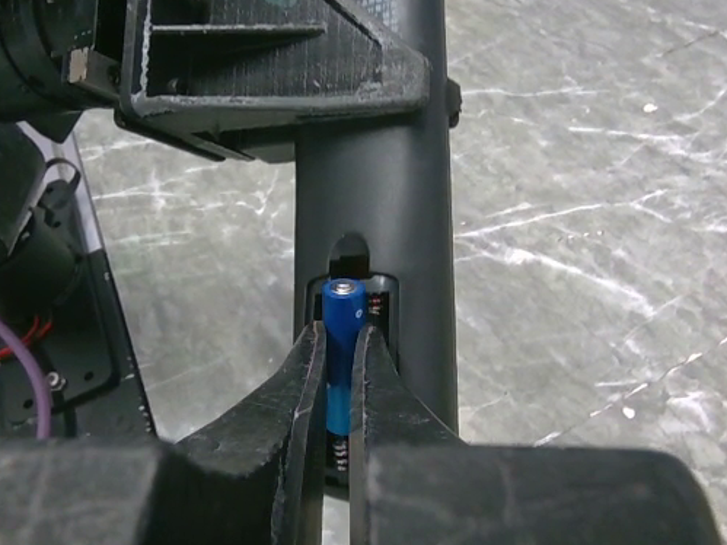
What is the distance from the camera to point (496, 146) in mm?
450

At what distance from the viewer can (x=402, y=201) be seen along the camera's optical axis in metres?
0.152

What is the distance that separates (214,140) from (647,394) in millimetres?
284

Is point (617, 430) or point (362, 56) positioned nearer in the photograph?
point (362, 56)

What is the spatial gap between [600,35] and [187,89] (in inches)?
18.07

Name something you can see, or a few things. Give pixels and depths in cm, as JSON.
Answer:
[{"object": "remote control", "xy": [378, 200], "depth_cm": 15.3}]

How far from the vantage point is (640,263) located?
0.381 metres

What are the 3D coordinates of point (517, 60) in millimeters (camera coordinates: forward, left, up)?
(502, -136, 187)

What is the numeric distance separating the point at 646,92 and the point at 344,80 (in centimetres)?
40.3

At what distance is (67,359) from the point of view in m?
0.376

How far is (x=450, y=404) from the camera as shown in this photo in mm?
153

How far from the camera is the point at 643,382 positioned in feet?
1.108

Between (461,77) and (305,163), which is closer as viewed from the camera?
(305,163)

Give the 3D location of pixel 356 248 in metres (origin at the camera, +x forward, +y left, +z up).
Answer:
(0.153, 0.002, 0.006)

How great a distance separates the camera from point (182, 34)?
16.3 centimetres

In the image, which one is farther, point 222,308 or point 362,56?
point 222,308

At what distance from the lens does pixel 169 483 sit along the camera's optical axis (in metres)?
0.035

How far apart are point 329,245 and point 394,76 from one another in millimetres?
48
